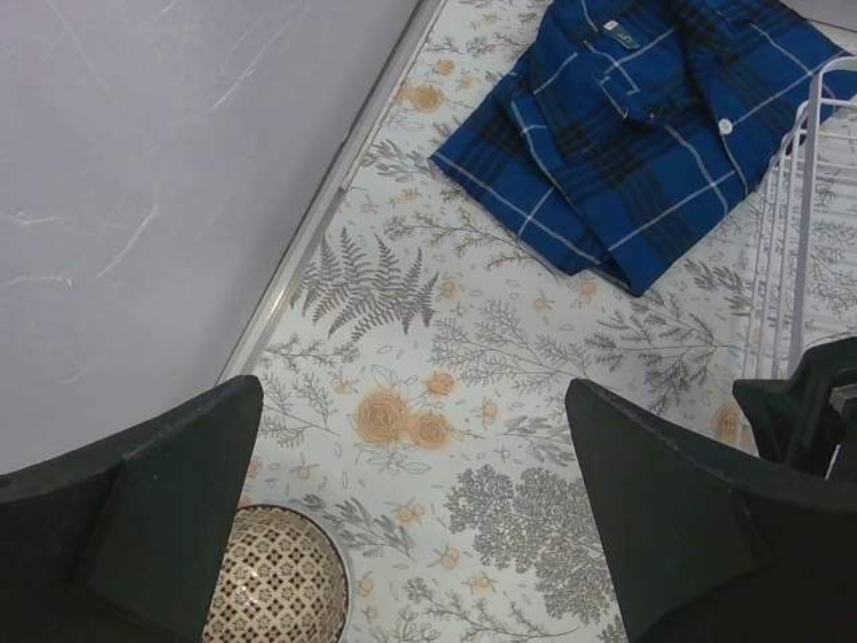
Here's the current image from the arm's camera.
**Question:** how far in front of the tool tip is the brown lattice bowl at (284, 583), along the approach
**Answer:** 0.8 centimeters.

**Question:** How far does the TCP still need to travel forward to reach the level of the blue plaid cloth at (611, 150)?
a. 15.0 centimeters
b. 7.3 centimeters
c. 63.7 centimeters
d. 30.9 centimeters
**Answer:** d

**Question:** How big is the sideways gap from the hand to the blue plaid cloth, and which way?
a. 16.0 centimeters to the left
b. 16.0 centimeters to the right
**Answer:** b

**Question:** Find the left/right offset of the brown lattice bowl relative to the tips of the gripper.
a. 8.7 centimeters to the left
b. 8.7 centimeters to the right
**Answer:** a

